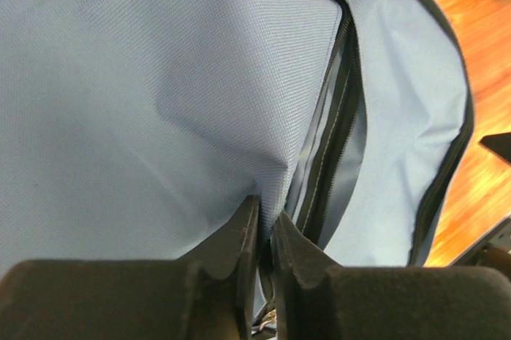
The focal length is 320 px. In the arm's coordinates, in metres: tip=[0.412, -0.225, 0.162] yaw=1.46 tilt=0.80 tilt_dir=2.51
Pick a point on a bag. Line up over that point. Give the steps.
Bag: at (152, 106)
Spot straight below the gripper: (265, 210)
Offset right in the picture ≈ -0.045 m
Offset up in the picture ≈ 0.047 m
Picture right, in the arm's axes = (cos(yaw), sin(yaw)) = (cos(1.46), sin(1.46)) = (0.111, 0.994)
Picture up, in the arm's axes = (-sin(yaw), cos(yaw)) = (-0.994, 0.111)
Move = offset right × picture right + offset up × picture up = -0.045 × (0.111, 0.994) + 0.047 × (-0.994, 0.111) = (-0.052, -0.040) m
New position = tip + move = (0.412, -0.225) + (-0.052, -0.040) = (0.360, -0.265) m
Distance to move = √((-0.052)² + (-0.040)²) = 0.066 m
Lined up already (within 0.02 m)? 0.066 ≥ 0.02, so no
